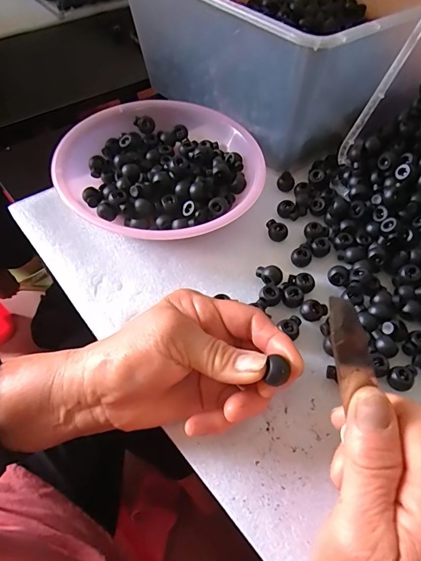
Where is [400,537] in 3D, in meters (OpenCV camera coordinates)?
(0.076, 0.102, 0.156)

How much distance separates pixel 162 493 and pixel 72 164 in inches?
30.63

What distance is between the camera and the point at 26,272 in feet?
3.80

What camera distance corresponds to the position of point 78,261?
34.0cm

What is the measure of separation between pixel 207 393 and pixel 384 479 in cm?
11.9

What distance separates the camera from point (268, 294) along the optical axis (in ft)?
1.04

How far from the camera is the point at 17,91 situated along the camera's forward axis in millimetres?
636

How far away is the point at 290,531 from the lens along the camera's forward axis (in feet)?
0.76

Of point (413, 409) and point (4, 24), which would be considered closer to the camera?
point (413, 409)

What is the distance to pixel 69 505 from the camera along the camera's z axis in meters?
0.40

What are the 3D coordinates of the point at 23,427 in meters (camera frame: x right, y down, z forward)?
(-0.119, 0.093, 0.249)

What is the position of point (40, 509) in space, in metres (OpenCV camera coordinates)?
(-0.164, 0.222, 0.380)

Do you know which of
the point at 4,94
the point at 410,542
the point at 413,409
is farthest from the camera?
the point at 4,94

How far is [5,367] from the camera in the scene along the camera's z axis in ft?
0.85

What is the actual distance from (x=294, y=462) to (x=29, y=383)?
0.18m

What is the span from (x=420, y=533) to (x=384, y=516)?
0.53 inches

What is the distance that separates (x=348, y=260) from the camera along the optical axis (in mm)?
347

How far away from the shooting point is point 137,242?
35.4 cm

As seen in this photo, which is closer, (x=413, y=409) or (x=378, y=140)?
(x=413, y=409)

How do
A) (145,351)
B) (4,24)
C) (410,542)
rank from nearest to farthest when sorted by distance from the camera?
(410,542), (145,351), (4,24)

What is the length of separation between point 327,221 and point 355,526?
0.27 meters

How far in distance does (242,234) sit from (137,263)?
100 mm

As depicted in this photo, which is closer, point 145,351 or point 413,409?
point 413,409
